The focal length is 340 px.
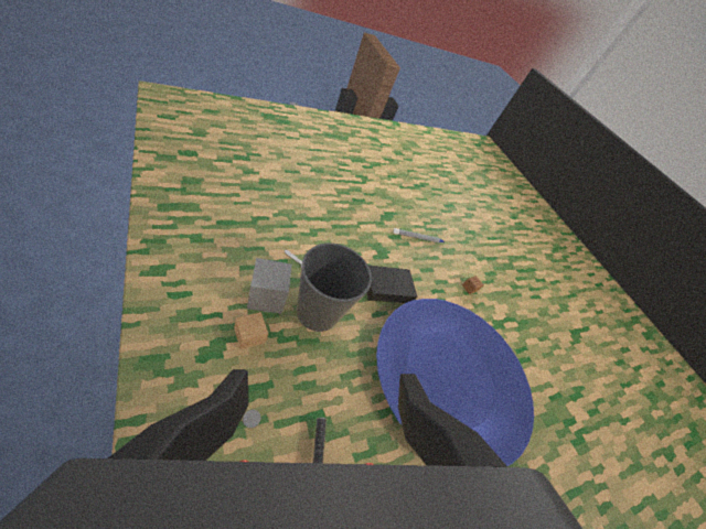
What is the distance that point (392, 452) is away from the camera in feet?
1.283

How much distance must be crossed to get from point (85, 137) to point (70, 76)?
1.884 feet

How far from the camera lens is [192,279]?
445 mm

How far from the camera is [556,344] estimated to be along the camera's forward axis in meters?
0.593

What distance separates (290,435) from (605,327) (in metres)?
0.644

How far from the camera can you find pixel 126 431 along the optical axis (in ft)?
1.063

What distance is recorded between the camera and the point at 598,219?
2.679ft

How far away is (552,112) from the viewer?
0.905 meters

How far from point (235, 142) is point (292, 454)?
21.73 inches

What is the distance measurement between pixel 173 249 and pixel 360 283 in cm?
26.1

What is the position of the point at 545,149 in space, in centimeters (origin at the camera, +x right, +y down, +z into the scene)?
(53.0, -31.7, 92.7)

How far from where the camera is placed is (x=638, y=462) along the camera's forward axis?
49.4cm

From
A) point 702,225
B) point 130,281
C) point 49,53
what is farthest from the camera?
point 49,53

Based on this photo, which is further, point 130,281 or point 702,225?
point 702,225

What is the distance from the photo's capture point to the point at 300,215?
0.585 m

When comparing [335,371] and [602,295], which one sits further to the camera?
[602,295]

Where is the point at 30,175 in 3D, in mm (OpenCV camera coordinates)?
(-1382, -380, 1442)
